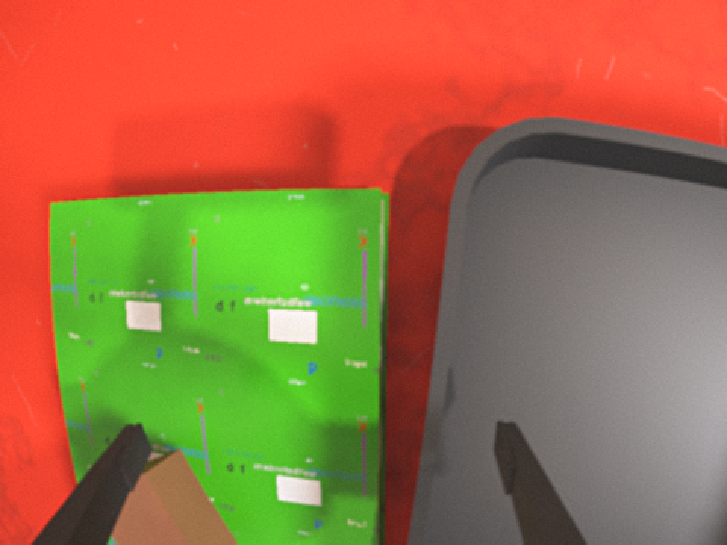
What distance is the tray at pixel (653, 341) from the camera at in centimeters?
12.6 centimetres
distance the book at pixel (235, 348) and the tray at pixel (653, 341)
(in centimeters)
12.6 centimetres
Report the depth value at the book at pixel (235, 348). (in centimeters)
14.1 centimetres
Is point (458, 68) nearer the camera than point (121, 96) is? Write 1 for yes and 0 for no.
1
